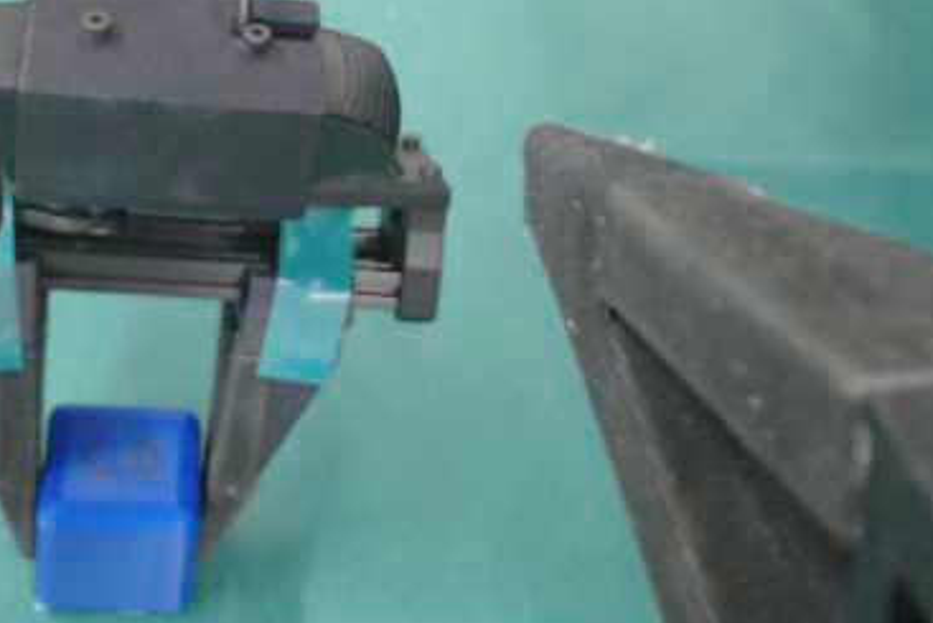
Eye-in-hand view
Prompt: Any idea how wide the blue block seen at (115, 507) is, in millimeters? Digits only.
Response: 39

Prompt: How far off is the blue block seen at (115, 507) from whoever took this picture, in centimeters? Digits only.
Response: 38.0

